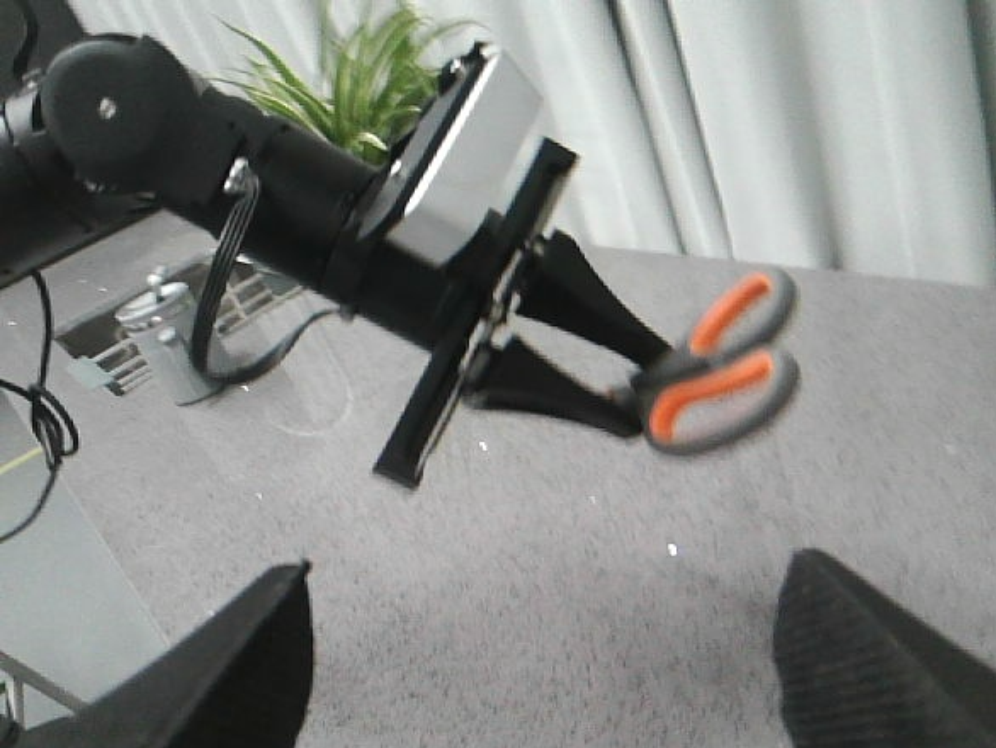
**Please estimate how far the scissors lies ahead of the gripper tips along its pointing axis. Report lengths in centimetres.**
~20.8 cm

**which way to nudge the arm for the scissors, left or right**
right

